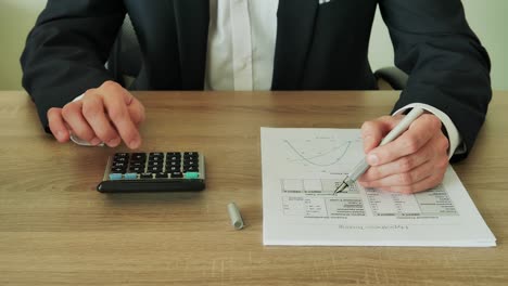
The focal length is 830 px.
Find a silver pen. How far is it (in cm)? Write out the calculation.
Pixel: (383, 142)
Endpoints: (334, 194), (419, 107)
Size in the image = √((419 − 334)² + (194 − 107)²) = 122 px
Physical size ≈ 11.6 cm
Distance from the camera = focal length × physical size / size in the image = 830 × 11.6 / 122 = 78.9 cm
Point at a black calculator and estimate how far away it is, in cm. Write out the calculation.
Pixel: (153, 172)
Endpoints: (104, 174), (204, 169)
Size in the image = √((204 − 104)² + (174 − 169)²) = 100 px
Physical size ≈ 9.6 cm
Distance from the camera = focal length × physical size / size in the image = 830 × 9.6 / 100 = 79.7 cm
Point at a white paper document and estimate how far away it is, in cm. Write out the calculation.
Pixel: (356, 206)
Endpoints: (263, 173), (495, 238)
Size in the image = √((495 − 263)² + (238 − 173)²) = 241 px
Physical size ≈ 22.3 cm
Distance from the camera = focal length × physical size / size in the image = 830 × 22.3 / 241 = 76.8 cm
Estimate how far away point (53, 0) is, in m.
1.055
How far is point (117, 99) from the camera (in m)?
0.842
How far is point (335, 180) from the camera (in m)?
0.804
